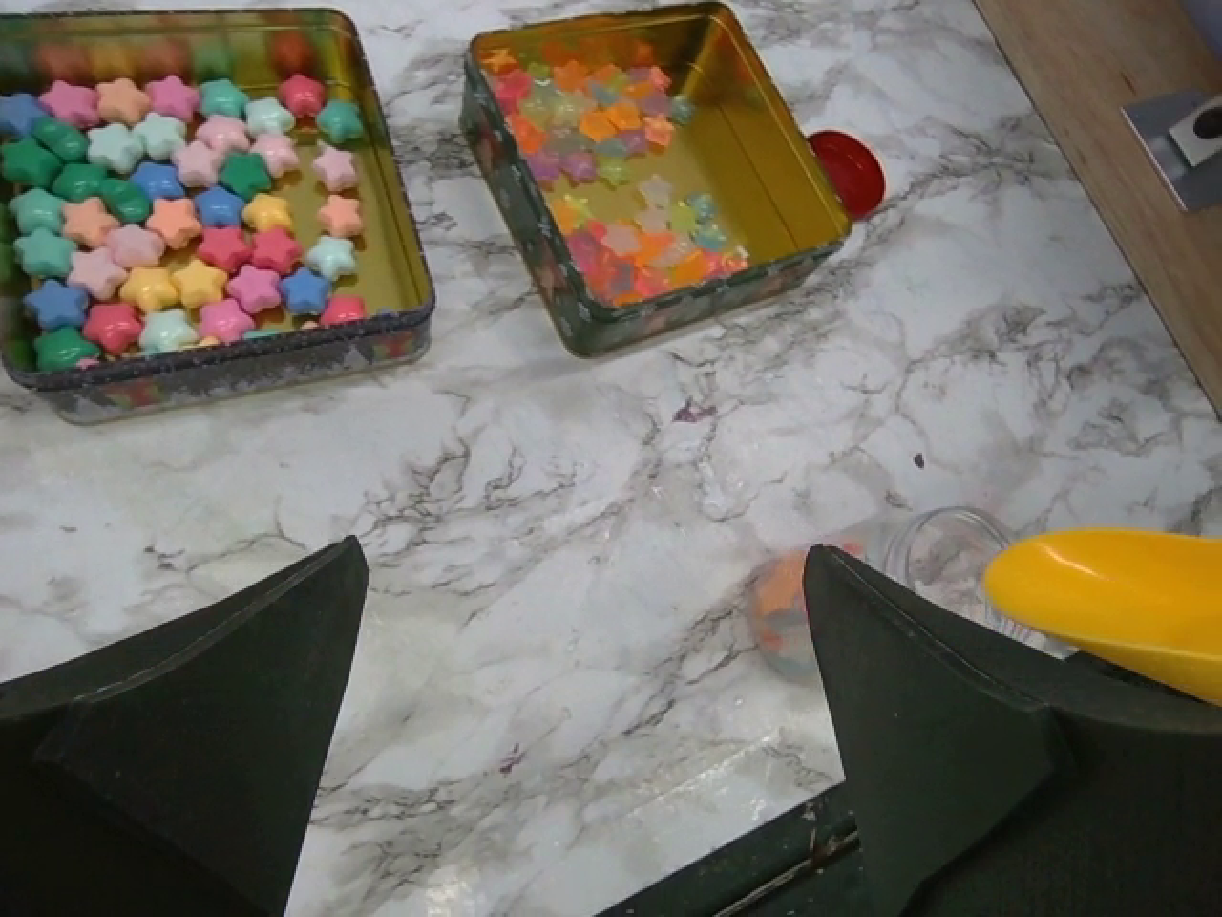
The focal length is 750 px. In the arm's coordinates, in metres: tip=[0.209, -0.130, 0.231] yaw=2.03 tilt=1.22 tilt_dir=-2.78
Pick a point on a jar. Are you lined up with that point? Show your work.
Jar: pixel (936, 553)
Going straight down, the gripper lands at: (476, 657)
Error right in the picture ≈ 0.261 m
Error up in the picture ≈ 0.066 m
Picture right, in the arm's axes = (cos(yaw), sin(yaw)) = (cos(2.03), sin(2.03)) = (-0.443, 0.896)
Picture up, in the arm's axes = (-sin(yaw), cos(yaw)) = (-0.896, -0.443)
Move = error right · picture right + error up · picture up = 0.261 · (-0.443, 0.896) + 0.066 · (-0.896, -0.443) = (-0.175, 0.205) m
New position = tip + move = (0.209, -0.130) + (-0.175, 0.205) = (0.034, 0.075) m
Distance to move = √((-0.175)² + 0.205²) = 0.270 m
Lined up (within 0.02 m)? 0.270 ≥ 0.02, so no
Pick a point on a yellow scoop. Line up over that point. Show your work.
Yellow scoop: pixel (1131, 597)
Going straight down, the gripper lands at: (476, 657)
Error right in the picture ≈ 0.194 m
Error up in the picture ≈ 0.009 m
Picture right, in the arm's axes = (cos(yaw), sin(yaw)) = (cos(2.03), sin(2.03)) = (-0.443, 0.896)
Picture up, in the arm's axes = (-sin(yaw), cos(yaw)) = (-0.896, -0.443)
Move = error right · picture right + error up · picture up = 0.194 · (-0.443, 0.896) + 0.009 · (-0.896, -0.443) = (-0.094, 0.170) m
New position = tip + move = (0.209, -0.130) + (-0.094, 0.170) = (0.115, 0.040) m
Distance to move = √((-0.094)² + 0.170²) = 0.194 m
Already lined up (within 0.02 m)? 0.194 ≥ 0.02, so no
